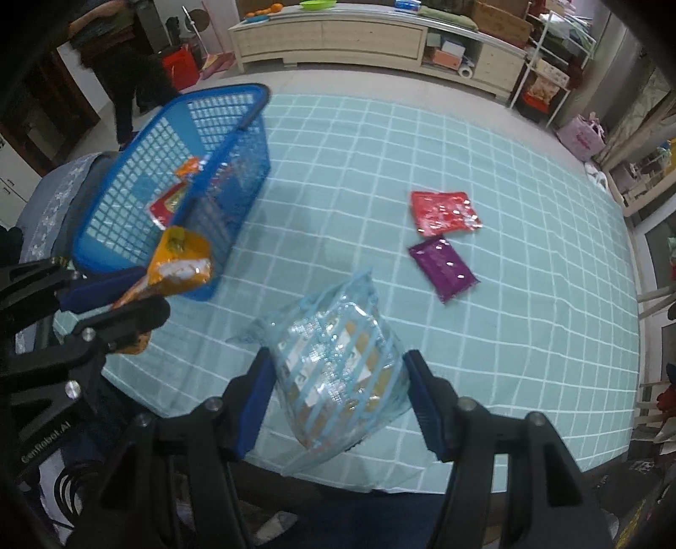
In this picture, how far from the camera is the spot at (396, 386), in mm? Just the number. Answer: 99
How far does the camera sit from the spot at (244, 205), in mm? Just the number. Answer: 289
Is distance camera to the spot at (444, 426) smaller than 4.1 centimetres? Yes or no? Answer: no
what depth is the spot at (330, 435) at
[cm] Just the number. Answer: 8.9
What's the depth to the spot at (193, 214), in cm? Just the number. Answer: 17.7
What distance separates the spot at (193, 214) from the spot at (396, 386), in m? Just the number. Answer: 0.189
